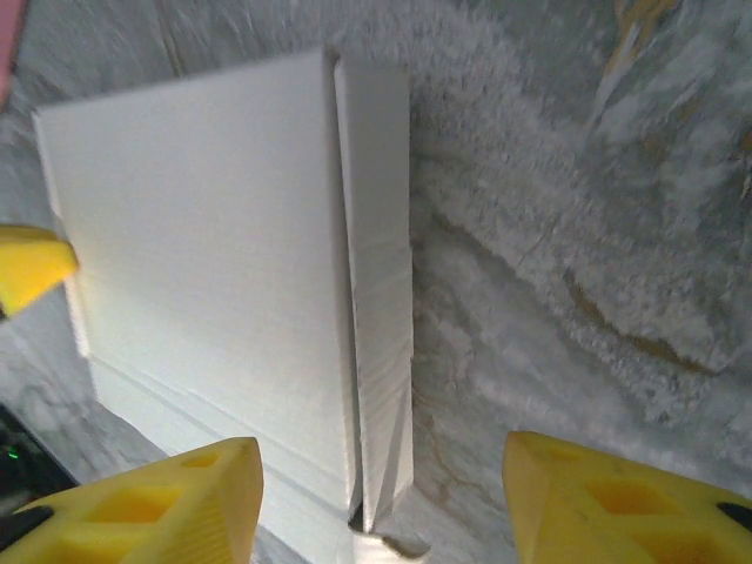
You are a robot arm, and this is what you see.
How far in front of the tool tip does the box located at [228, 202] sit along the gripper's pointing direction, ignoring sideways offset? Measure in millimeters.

About 64 mm.

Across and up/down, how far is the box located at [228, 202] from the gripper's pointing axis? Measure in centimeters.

Left 4.5 cm, up 3.5 cm.

